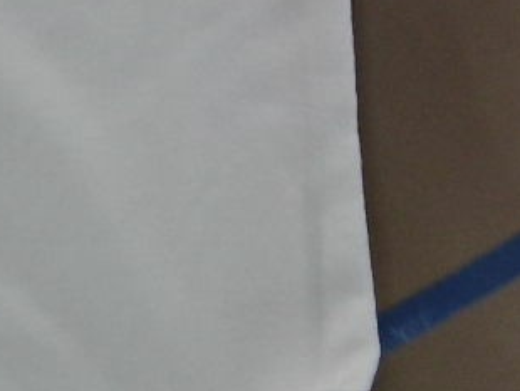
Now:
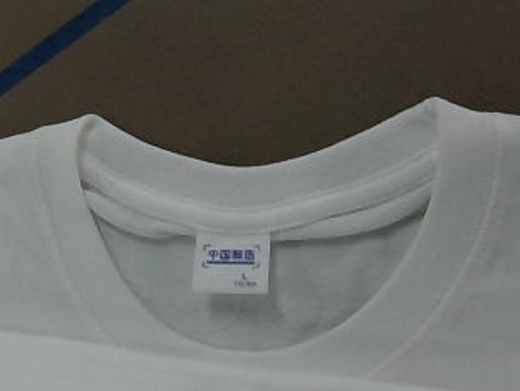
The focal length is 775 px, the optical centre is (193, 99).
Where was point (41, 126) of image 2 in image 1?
out of view
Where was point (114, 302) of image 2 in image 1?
out of view
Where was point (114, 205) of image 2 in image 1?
out of view
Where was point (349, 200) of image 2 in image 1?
out of view
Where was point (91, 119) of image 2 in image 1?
out of view
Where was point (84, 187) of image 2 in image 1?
out of view
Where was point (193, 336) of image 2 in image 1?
out of view
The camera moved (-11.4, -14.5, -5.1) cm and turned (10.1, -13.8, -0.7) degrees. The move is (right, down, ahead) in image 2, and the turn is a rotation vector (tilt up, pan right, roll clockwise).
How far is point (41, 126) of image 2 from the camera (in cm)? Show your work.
Match in image 1: out of view, so can't triangulate
Depth by eye: about 35.4 cm
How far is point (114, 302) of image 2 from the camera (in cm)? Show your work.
Match in image 1: out of view, so can't triangulate
Depth by eye: about 32.7 cm
